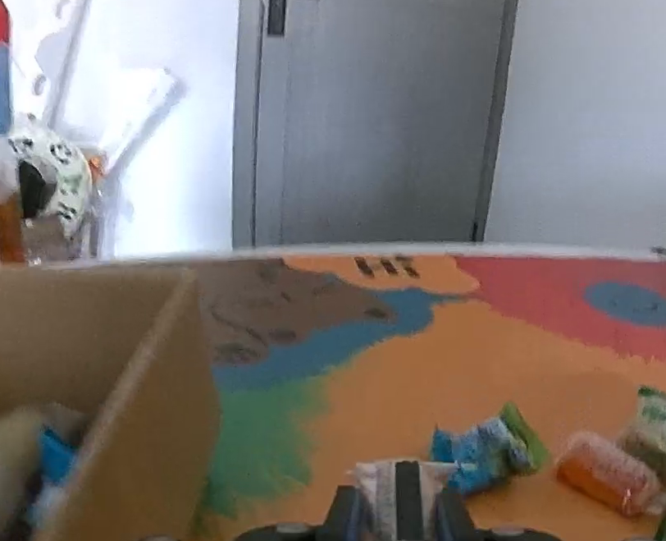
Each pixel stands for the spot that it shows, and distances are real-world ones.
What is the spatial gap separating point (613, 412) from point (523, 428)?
4.01 inches

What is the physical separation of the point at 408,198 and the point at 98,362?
1.889 meters

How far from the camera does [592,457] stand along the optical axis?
10.61 inches

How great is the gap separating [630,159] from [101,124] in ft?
4.890

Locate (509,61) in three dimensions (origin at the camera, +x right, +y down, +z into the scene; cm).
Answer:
(57.5, -72.1, 192.5)

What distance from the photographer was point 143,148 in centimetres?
182.2

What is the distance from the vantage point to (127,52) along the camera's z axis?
5.587ft

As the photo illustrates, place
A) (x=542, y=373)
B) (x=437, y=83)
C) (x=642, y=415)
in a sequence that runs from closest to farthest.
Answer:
1. (x=642, y=415)
2. (x=542, y=373)
3. (x=437, y=83)

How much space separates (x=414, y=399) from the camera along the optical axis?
1.143 feet

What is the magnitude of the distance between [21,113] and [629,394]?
65.51 inches

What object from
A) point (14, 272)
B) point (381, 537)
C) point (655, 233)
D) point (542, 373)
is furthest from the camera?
point (655, 233)

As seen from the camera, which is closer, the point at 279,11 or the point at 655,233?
the point at 655,233

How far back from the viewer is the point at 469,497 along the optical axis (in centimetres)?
27.0

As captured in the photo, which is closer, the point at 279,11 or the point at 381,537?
the point at 381,537

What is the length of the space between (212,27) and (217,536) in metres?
1.753

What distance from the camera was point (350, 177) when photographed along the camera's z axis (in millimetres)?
2023

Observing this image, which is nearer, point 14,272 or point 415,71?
point 14,272

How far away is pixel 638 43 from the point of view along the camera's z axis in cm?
125.8

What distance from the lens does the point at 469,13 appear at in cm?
185.7

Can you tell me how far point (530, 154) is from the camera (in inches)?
71.55

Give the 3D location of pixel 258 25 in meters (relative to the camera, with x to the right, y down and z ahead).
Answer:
(-0.239, -0.754, 1.764)

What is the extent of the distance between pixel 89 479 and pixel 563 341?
0.369 metres

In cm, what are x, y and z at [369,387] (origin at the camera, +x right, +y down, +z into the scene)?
(2.1, 6.9, 35.7)
